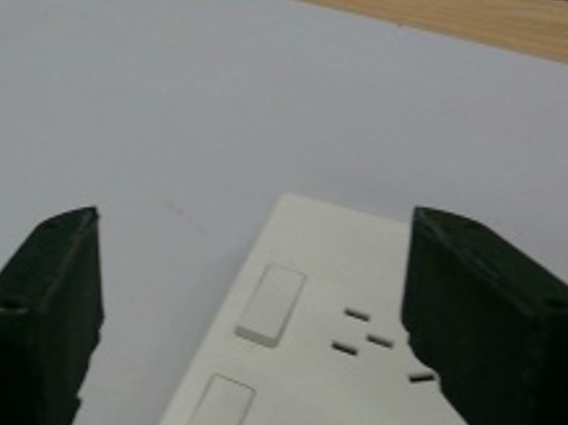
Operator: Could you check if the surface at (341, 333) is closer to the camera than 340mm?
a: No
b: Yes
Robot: b: Yes
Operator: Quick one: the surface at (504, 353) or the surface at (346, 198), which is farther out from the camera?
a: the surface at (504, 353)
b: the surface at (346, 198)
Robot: b: the surface at (346, 198)
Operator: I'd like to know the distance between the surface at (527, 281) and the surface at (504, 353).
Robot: 10mm
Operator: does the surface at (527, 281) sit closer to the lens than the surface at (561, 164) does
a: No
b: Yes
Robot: b: Yes
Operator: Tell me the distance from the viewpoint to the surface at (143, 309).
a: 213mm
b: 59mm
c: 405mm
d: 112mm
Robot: a: 213mm
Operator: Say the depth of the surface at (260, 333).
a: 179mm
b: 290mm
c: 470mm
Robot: a: 179mm
